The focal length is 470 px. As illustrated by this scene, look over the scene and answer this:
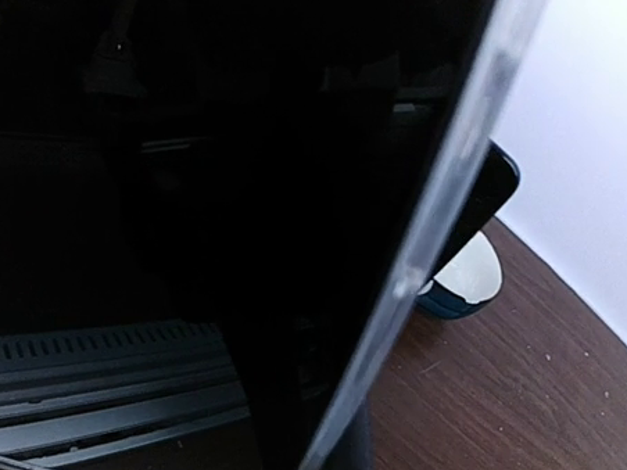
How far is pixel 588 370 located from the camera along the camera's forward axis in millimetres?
493

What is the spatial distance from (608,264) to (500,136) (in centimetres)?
23.9

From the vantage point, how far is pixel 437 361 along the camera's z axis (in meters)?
0.406

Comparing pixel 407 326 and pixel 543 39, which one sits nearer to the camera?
pixel 407 326

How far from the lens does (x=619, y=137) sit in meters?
0.503

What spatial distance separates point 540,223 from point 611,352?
0.686 ft

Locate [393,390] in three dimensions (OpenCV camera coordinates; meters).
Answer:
(0.065, 0.127, 0.367)

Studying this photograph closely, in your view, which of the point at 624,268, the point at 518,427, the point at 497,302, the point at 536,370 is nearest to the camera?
the point at 518,427

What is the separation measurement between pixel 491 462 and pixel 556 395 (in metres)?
0.141

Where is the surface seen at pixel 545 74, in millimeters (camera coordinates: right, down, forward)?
(294, -207, 525)

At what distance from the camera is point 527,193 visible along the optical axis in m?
0.604

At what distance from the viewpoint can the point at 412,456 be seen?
0.333 m

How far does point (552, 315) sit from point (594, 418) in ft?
0.461

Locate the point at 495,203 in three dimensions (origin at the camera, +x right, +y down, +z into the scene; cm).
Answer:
(9.0, -1.6, 22.2)

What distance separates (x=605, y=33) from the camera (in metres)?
0.460

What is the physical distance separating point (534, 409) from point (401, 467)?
184mm

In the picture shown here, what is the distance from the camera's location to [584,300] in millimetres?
613

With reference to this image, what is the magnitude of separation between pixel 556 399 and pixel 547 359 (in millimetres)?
50

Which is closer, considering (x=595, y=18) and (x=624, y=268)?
(x=595, y=18)

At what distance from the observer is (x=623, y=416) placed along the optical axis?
0.470 metres

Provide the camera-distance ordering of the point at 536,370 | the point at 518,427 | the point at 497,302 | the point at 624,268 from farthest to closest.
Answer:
the point at 624,268 → the point at 497,302 → the point at 536,370 → the point at 518,427

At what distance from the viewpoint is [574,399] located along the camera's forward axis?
0.452m

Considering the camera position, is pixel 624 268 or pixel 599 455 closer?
pixel 599 455
